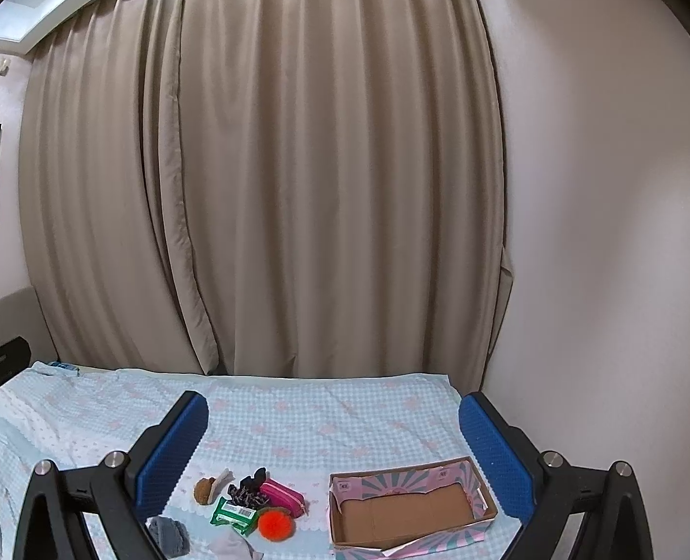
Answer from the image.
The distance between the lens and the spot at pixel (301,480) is 0.594 m.
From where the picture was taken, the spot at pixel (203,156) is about 0.892 m away.
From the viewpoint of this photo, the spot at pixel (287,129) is 0.856 m away.
